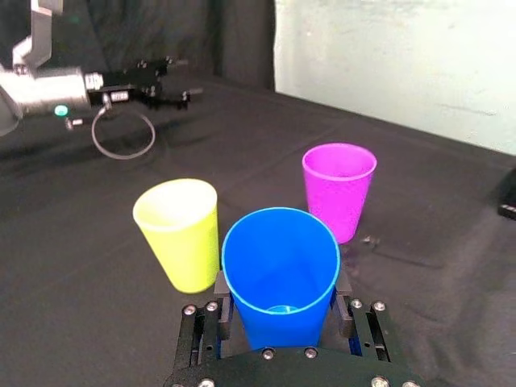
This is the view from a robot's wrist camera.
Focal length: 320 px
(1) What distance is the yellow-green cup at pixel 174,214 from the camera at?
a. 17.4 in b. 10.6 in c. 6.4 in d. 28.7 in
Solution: b.
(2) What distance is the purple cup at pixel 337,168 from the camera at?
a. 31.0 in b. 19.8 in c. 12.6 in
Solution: c.
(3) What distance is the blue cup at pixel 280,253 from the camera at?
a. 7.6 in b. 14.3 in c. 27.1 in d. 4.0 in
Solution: a.
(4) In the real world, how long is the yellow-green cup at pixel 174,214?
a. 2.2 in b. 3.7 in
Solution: b.
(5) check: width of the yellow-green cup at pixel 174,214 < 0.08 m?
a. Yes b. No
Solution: a.
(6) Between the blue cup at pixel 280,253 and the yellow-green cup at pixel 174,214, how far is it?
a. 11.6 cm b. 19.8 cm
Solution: a.
